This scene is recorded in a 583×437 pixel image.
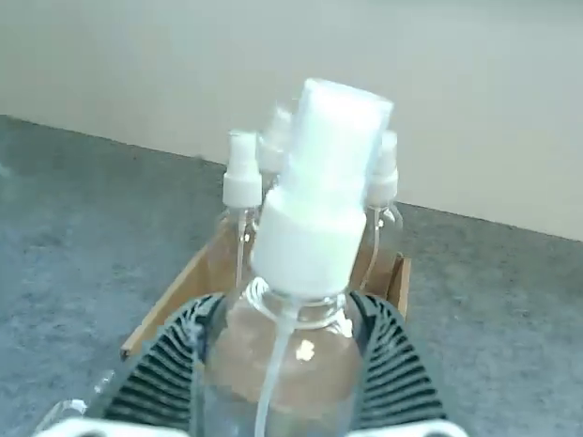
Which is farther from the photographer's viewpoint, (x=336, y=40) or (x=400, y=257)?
(x=336, y=40)

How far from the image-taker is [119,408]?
0.08 m

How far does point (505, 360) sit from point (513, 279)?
100 millimetres

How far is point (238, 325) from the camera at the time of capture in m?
0.10

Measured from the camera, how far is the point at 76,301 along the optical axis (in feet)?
1.06

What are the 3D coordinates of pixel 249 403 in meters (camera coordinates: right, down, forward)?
(-0.010, 0.043, 0.098)

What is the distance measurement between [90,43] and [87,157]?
13.1cm

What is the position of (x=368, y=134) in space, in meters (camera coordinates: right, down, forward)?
(0.015, -0.016, 0.082)

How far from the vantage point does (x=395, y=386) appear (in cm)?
8.6

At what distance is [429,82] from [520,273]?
0.20 meters

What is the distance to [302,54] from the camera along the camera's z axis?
43.5 centimetres

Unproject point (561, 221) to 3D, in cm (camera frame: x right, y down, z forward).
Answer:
(28.5, 0.3, 44.1)

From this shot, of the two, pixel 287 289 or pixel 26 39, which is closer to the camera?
pixel 287 289

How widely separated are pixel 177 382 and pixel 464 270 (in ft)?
1.15

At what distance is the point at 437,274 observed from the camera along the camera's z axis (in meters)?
0.38

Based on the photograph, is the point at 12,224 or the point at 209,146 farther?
the point at 209,146

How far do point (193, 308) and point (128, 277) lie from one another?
262mm

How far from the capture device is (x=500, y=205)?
451mm

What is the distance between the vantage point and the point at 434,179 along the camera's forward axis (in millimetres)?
459

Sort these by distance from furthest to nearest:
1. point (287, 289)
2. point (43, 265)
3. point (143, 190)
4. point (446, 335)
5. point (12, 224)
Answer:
point (143, 190)
point (12, 224)
point (43, 265)
point (446, 335)
point (287, 289)

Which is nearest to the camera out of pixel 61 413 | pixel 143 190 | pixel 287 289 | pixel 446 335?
pixel 287 289

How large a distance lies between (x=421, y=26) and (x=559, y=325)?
0.29 meters

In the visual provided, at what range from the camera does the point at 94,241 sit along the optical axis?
0.38 metres
